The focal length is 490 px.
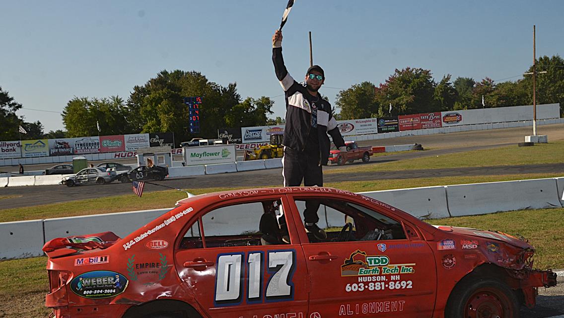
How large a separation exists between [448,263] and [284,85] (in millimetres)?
2619

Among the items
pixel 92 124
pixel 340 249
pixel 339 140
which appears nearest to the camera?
pixel 340 249

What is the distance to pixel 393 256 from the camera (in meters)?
3.77

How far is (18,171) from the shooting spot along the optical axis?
42156mm

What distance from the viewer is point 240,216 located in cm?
874

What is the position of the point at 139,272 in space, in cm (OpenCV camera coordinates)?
(-99, 78, 340)

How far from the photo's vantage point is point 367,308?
145 inches

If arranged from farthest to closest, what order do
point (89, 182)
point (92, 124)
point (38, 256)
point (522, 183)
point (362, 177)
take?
1. point (92, 124)
2. point (89, 182)
3. point (362, 177)
4. point (522, 183)
5. point (38, 256)

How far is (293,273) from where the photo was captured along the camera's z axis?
3.54 meters

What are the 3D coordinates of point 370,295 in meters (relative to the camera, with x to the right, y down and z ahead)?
(0.66, 1.03, 3.69)

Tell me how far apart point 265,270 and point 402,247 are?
3.61ft

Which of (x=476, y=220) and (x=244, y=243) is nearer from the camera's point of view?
(x=244, y=243)

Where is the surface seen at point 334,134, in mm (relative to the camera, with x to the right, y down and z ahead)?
(626, -291, 5820)

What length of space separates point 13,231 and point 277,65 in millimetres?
5636

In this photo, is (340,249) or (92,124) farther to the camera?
(92,124)

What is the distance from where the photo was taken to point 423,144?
144ft

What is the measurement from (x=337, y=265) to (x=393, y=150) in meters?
36.2

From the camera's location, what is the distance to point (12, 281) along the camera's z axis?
6520 millimetres

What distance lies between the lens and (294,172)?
5520mm

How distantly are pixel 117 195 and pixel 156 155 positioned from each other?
33.6 feet

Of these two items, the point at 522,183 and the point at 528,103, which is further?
the point at 528,103

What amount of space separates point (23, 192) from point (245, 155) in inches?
556

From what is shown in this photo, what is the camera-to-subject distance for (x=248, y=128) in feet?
173
